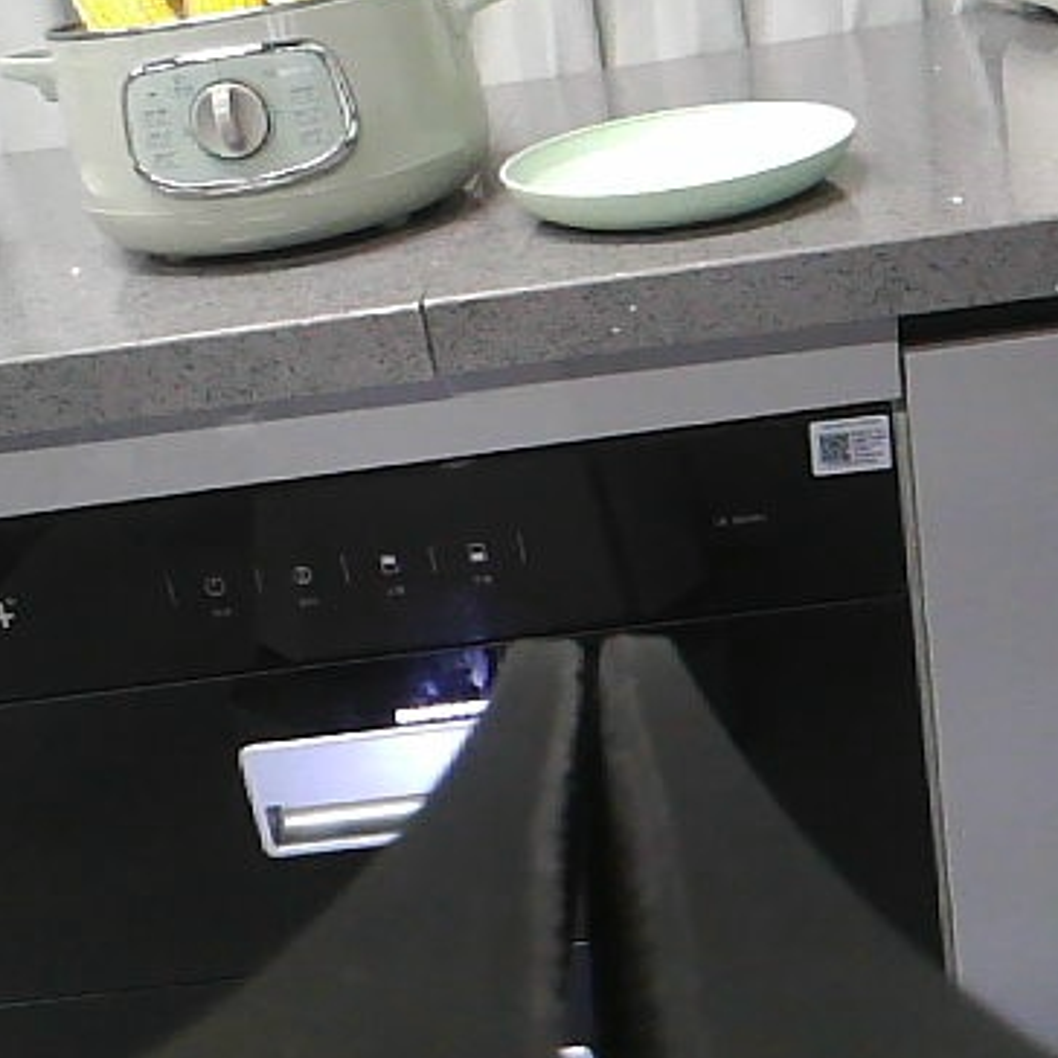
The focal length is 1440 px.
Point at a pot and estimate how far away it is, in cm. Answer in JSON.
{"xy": [265, 126], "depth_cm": 75.5}
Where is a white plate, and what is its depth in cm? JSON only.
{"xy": [576, 167], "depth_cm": 85.8}
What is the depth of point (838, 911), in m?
0.08
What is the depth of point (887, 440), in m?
0.73
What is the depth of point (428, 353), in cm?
70.3
